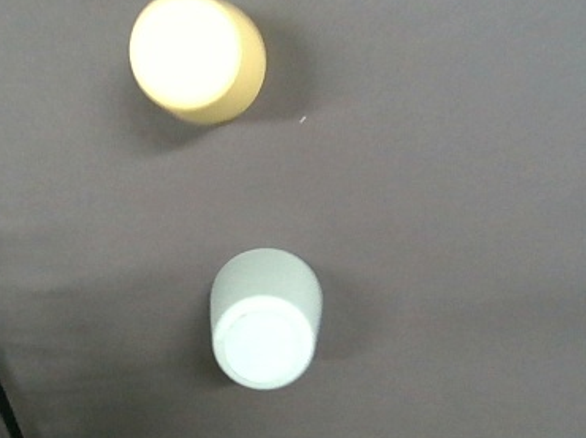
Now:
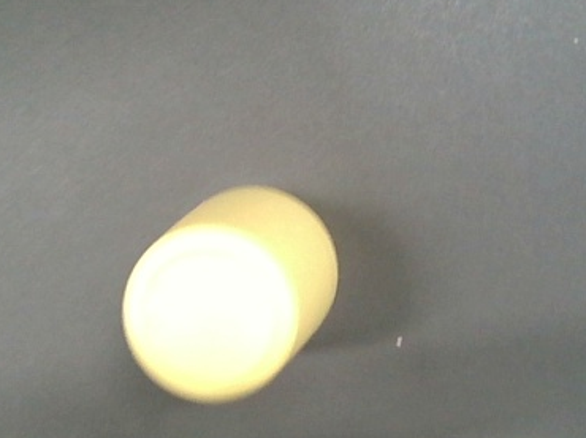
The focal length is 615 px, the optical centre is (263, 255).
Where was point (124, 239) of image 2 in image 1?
[114, 29]
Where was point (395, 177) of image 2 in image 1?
[307, 2]
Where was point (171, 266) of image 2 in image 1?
[162, 13]
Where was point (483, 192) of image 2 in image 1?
[365, 18]
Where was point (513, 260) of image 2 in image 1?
[380, 67]
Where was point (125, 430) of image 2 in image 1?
[104, 173]
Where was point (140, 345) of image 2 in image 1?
[137, 66]
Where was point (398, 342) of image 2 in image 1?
[300, 119]
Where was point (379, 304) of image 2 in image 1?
[289, 91]
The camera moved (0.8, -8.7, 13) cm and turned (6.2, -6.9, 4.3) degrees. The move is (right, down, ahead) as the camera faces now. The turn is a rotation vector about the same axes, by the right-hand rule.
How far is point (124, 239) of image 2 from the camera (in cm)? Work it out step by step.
Same point in image 1: (114, 29)
Lens distortion: small
With the camera's turn undone = (114, 29) rotated by (-6.2, 6.9, -4.3) degrees = (181, 114)
Disparity in y = 114 - 239 = -125 px
Pixels from centre = 114 - 255 = -141 px
Depth = (focal length · move down - pixels from centre · move ahead) / disparity = (615 · (-8.7) - (-141) · 13) / (-125) = (-5350.5 - (-1833)) / (-125) = -3517.5 / (-125) = 28.1 cm
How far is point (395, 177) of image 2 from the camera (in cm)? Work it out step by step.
Same point in image 1: (307, 2)
Lens distortion: small
With the camera's turn undone = (307, 2) rotated by (-6.2, 6.9, -4.3) degrees = (363, 69)
Disparity in y = 69 - 177 = -108 px
Pixels from centre = 69 - 255 = -186 px
Depth = (focal length · move down - pixels from centre · move ahead) / disparity = (615 · (-8.7) - (-186) · 13) / (-108) = (-5350.5 - (-2418)) / (-108) = -2932.5 / (-108) = 27.2 cm
